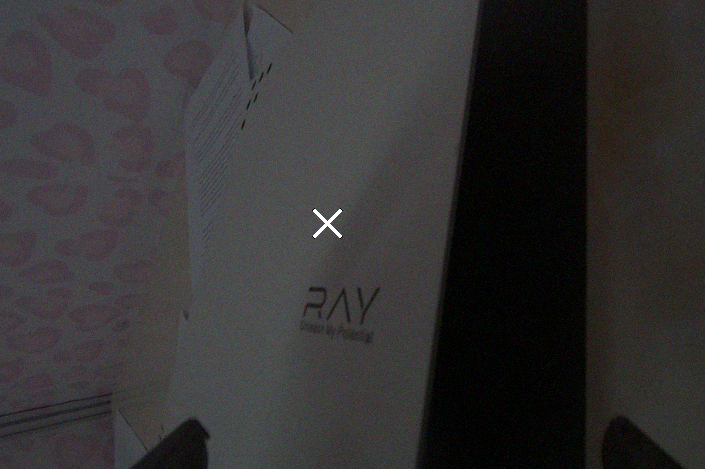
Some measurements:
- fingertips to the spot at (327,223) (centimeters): 9.0
